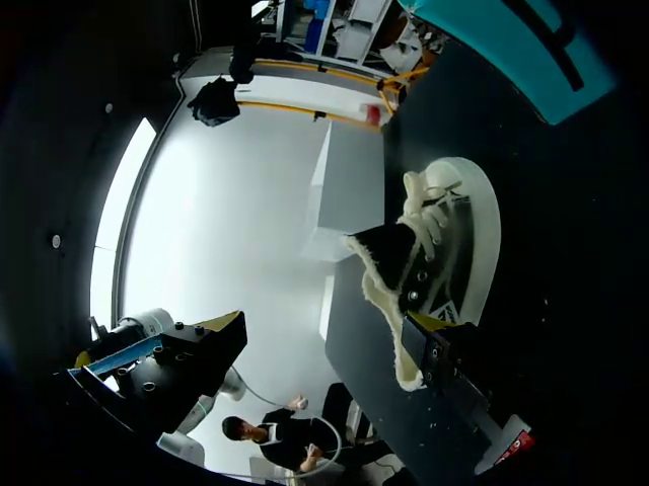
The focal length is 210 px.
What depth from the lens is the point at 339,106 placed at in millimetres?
1984

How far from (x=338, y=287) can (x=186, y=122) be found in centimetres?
230.9

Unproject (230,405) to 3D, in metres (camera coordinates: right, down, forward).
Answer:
(-0.822, 1.462, 1.330)

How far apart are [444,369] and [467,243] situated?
13.4cm

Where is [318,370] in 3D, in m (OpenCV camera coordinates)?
(-0.043, 1.085, 1.547)

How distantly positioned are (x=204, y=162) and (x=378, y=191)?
5.944 feet

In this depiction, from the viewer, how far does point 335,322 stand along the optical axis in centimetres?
69.2

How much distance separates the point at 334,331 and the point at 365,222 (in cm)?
43.2

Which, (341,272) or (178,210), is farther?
(178,210)

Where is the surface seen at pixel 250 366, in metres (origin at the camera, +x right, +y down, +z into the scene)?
(-0.594, 1.028, 1.451)

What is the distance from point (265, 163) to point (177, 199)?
865 millimetres

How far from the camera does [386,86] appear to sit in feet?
5.407

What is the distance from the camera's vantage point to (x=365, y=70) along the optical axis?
167.6 cm

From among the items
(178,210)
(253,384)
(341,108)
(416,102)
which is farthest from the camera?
(341,108)

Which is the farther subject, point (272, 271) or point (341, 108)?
point (341, 108)

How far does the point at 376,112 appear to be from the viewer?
6.325 feet

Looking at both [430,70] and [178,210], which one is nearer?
[430,70]

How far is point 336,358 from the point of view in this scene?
0.600 metres

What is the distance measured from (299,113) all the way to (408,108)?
5.911ft

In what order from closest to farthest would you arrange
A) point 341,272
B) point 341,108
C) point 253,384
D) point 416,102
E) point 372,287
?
1. point 372,287
2. point 416,102
3. point 341,272
4. point 253,384
5. point 341,108

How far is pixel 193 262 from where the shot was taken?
1522mm

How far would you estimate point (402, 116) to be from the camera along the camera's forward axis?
1.315 ft

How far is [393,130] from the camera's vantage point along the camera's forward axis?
439 mm
